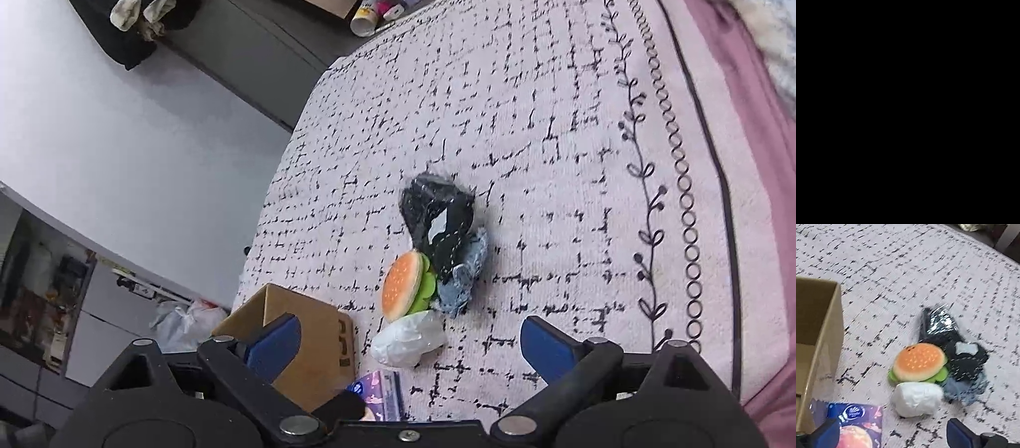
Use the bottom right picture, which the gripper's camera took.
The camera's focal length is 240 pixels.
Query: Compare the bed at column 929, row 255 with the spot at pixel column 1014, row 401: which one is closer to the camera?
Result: The spot at pixel column 1014, row 401
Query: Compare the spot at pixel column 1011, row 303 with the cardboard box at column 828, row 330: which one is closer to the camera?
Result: The cardboard box at column 828, row 330
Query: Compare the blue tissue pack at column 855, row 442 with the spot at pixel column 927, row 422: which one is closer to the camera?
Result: The blue tissue pack at column 855, row 442
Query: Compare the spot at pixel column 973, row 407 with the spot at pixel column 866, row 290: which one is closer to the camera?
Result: The spot at pixel column 973, row 407
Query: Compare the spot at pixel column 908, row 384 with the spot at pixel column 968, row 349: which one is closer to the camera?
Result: The spot at pixel column 908, row 384
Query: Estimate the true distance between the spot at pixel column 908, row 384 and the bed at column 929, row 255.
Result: Roughly 0.351 m
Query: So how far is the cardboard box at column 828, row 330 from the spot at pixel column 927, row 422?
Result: Roughly 0.136 m
